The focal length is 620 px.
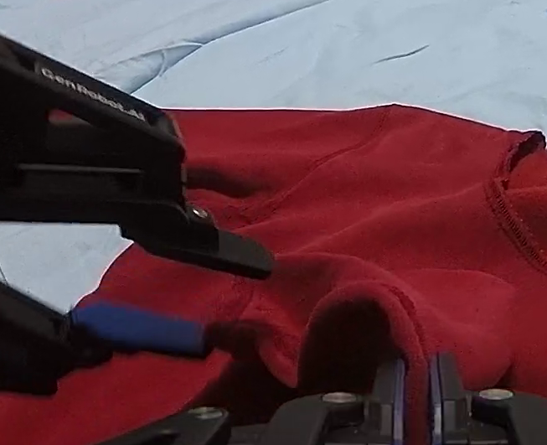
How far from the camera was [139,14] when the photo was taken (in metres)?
0.745

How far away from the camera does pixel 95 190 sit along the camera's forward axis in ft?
0.627

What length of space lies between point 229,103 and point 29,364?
1.165ft

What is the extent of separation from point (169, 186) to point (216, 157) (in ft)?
0.736

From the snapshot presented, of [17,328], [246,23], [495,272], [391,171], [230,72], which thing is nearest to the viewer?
[17,328]

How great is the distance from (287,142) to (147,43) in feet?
0.964

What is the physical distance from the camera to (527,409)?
0.088 meters

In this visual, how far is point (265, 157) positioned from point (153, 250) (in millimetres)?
215

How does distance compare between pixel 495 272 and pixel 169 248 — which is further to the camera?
pixel 495 272

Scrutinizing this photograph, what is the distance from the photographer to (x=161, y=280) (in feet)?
1.097

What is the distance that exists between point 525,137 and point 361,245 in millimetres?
144

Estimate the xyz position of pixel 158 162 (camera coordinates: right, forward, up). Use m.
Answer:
(-0.036, 0.190, 0.018)

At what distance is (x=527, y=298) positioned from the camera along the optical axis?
27.9 centimetres

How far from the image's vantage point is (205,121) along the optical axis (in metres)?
0.474

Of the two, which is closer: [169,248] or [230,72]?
[169,248]

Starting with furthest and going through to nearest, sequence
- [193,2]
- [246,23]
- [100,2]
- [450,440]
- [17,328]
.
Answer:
[100,2], [193,2], [246,23], [17,328], [450,440]

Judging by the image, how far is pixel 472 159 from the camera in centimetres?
37.7

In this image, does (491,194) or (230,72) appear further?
(230,72)

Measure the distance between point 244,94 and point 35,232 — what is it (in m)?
0.214

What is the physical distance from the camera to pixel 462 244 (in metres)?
0.315

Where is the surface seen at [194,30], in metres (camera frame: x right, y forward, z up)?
(-0.090, 0.647, 0.203)

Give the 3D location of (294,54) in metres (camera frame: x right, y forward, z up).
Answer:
(0.016, 0.578, 0.159)

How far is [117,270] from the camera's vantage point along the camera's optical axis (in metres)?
0.352
